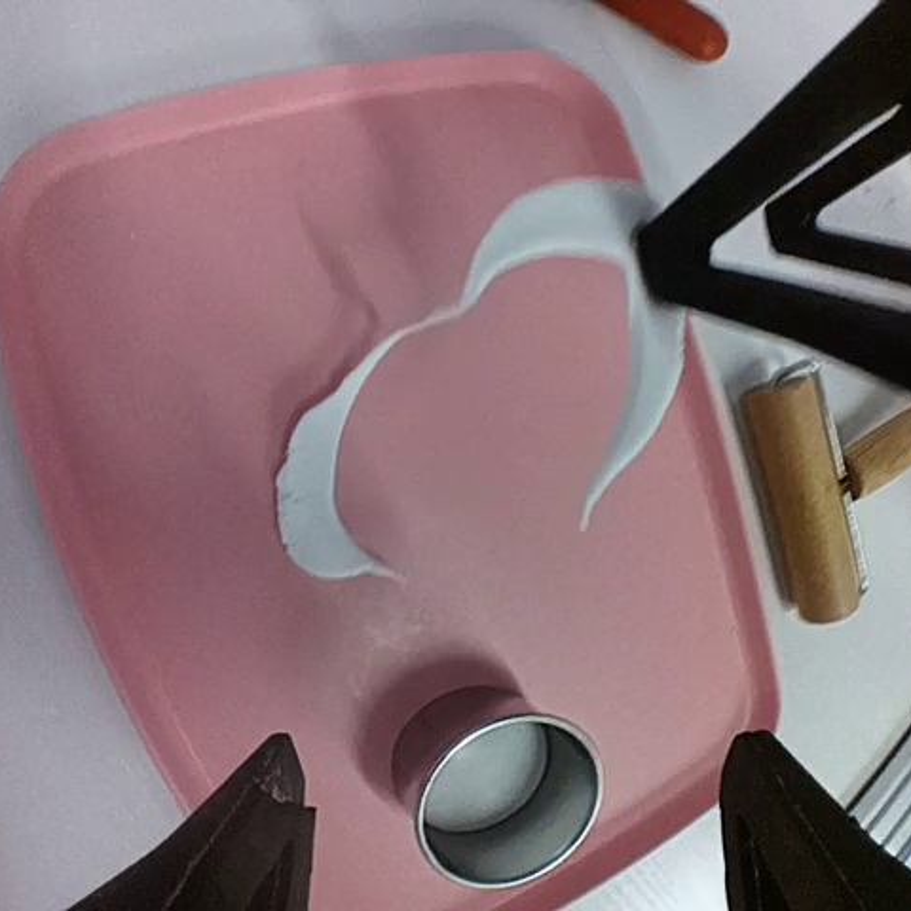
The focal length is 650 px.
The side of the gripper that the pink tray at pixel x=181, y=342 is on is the left.
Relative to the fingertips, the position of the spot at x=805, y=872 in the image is lower.
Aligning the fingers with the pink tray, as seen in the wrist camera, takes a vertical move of 4.2 centimetres up.
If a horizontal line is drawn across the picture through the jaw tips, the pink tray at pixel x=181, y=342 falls above it.
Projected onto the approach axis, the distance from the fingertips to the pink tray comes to 10.0 centimetres.
